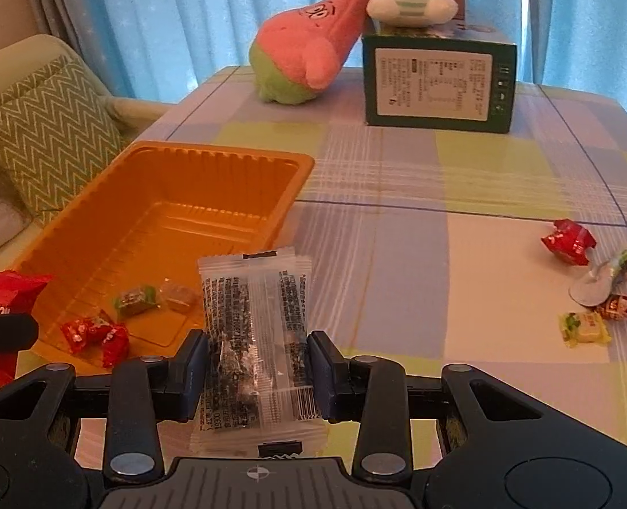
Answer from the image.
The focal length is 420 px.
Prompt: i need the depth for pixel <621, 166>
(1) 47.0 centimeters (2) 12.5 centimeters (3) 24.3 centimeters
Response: (1) 47.0 centimeters

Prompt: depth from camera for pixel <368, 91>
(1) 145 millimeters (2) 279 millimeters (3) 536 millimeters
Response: (3) 536 millimeters

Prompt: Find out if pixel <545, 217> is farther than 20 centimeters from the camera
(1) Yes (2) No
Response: (1) Yes

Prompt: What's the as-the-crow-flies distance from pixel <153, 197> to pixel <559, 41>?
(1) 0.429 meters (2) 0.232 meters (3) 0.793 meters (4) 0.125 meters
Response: (3) 0.793 meters

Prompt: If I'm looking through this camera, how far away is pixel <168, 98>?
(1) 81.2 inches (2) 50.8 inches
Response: (2) 50.8 inches

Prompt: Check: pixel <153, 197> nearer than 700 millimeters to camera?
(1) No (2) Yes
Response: (2) Yes

